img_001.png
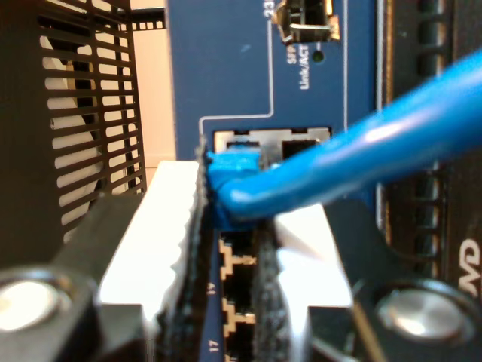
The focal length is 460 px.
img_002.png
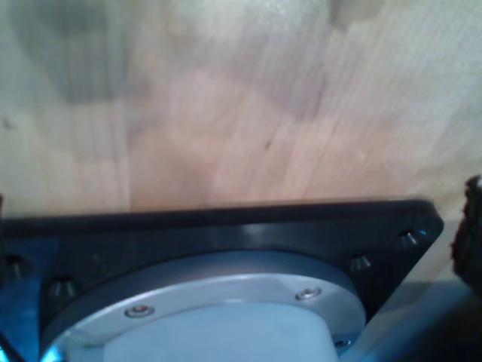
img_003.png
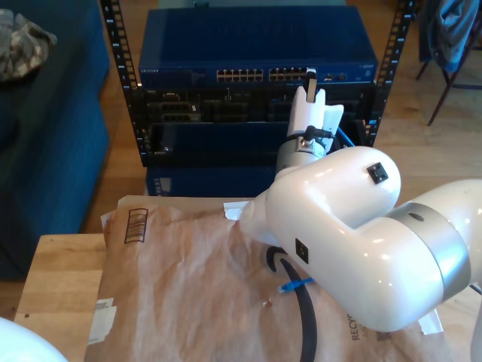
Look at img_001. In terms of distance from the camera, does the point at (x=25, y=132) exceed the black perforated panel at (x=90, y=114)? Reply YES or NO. NO.
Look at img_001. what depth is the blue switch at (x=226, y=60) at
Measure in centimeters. 10.5 centimetres.
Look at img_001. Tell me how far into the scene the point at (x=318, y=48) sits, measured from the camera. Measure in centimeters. 10.2 centimetres.
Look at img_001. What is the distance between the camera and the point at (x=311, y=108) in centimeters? 10.4 centimetres.
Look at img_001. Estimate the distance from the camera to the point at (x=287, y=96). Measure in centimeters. 10.4 centimetres.
